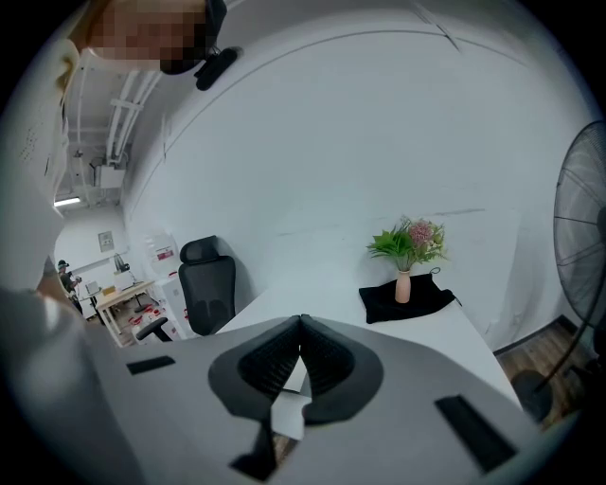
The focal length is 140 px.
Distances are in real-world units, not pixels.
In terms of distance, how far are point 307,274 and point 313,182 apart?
43.2 cm

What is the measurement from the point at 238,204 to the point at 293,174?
14.28 inches

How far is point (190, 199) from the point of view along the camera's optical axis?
904 mm

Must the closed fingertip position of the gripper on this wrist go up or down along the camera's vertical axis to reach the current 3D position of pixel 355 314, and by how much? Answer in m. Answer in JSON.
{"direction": "down", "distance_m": 0.195}

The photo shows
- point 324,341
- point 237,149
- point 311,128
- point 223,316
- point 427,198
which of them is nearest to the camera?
point 324,341

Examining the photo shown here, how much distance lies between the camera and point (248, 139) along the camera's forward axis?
64.1 centimetres

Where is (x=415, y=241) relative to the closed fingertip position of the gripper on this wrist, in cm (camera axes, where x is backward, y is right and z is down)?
(-27.5, 35.9, -6.7)

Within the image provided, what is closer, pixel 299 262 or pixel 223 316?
pixel 299 262

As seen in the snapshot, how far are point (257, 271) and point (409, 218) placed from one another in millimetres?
807

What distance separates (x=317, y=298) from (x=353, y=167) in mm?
578

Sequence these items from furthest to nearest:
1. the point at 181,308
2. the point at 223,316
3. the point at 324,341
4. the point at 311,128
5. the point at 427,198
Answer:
the point at 181,308 > the point at 223,316 > the point at 311,128 > the point at 427,198 > the point at 324,341

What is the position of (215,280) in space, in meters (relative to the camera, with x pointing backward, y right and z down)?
(-0.810, -0.553, 0.224)

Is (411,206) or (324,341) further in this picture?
(411,206)

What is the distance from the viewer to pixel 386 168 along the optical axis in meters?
0.473

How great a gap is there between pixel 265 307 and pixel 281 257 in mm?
259

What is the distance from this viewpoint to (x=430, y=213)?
0.450m

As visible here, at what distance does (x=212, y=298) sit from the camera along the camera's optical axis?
801 millimetres

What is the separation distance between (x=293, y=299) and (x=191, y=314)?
78.3cm

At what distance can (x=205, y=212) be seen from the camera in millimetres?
867

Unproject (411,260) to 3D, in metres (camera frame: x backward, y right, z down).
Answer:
(-0.421, 0.372, 0.050)

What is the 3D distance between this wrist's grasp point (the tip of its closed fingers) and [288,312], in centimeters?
50.4

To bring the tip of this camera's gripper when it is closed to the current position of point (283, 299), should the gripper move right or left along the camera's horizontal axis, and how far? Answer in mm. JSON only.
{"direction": "left", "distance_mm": 85}

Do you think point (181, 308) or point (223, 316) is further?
point (181, 308)

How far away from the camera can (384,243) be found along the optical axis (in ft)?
1.398

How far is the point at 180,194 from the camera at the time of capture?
94.8 centimetres

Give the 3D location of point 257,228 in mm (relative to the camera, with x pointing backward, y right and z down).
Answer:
(-744, -246, -89)

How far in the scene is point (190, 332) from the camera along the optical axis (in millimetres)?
1078
